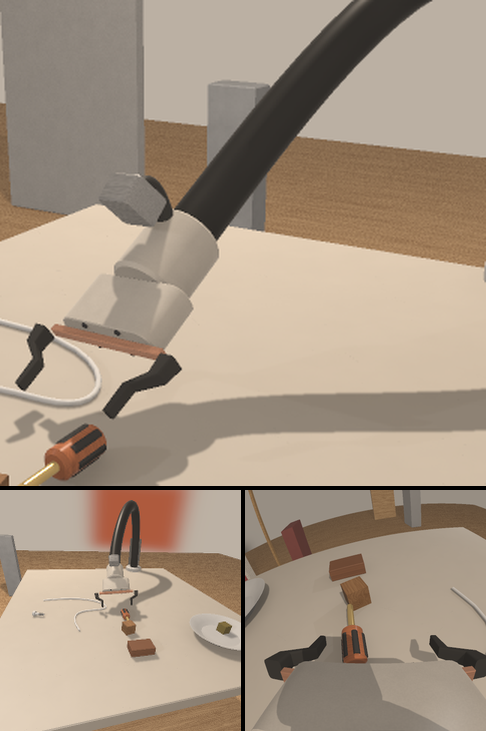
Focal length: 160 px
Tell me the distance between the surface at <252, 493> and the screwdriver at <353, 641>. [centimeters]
~231.0 cm
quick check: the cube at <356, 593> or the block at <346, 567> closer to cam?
The cube, it seems.
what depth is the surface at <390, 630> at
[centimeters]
The surface at <390, 630> sits about 18.0 cm away.
